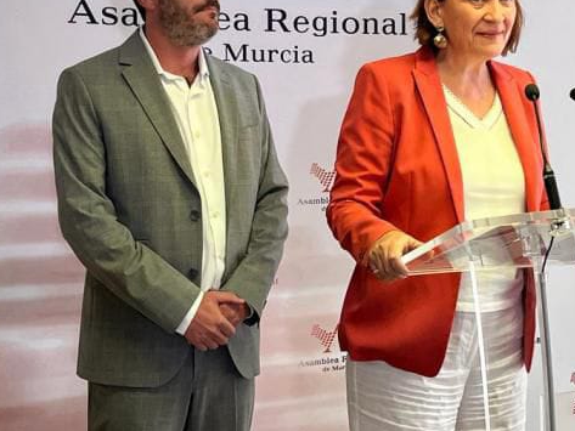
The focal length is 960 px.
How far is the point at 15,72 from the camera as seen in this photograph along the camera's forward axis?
2658 millimetres

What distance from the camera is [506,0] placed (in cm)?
209

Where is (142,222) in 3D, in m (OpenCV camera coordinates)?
(-0.33, 0.02, 2.18)

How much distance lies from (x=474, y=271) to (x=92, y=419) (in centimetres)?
102

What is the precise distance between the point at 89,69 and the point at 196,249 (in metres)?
0.48

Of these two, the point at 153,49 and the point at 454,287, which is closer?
the point at 454,287

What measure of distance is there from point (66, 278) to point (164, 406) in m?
0.70

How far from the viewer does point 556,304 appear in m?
1.64

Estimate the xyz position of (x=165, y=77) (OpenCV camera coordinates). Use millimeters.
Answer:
(-287, -328, 2281)

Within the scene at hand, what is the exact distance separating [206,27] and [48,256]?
84 cm

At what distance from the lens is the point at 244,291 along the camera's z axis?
86.4 inches

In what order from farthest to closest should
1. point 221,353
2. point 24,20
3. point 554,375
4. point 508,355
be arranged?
point 24,20 > point 221,353 > point 508,355 > point 554,375

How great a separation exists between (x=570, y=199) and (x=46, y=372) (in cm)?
185

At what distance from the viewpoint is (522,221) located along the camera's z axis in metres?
1.41

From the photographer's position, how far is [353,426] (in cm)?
210

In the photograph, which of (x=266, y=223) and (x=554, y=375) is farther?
(x=266, y=223)

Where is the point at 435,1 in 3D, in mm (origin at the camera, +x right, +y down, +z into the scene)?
(333, -481, 2132)

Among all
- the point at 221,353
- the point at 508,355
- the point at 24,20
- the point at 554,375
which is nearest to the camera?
the point at 554,375

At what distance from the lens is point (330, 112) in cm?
299

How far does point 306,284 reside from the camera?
298 centimetres

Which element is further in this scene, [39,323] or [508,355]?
[39,323]

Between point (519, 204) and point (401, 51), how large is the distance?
1.23 meters

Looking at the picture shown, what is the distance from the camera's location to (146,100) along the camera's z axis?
2.21m
